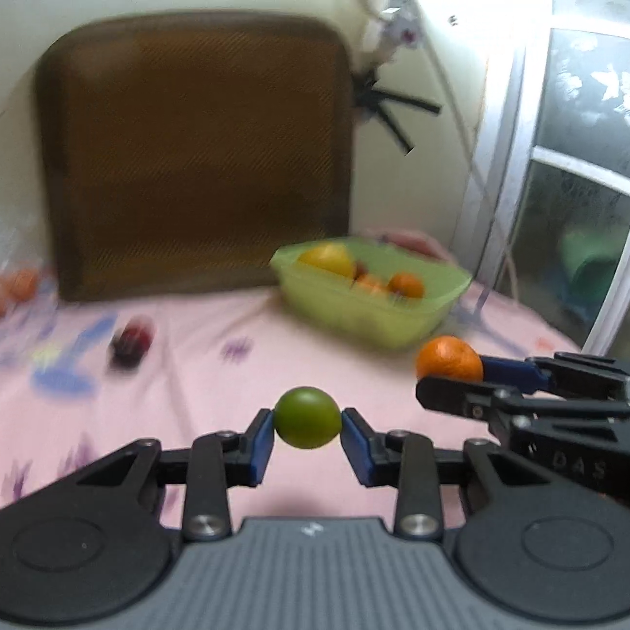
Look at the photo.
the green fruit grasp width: 3 cm.
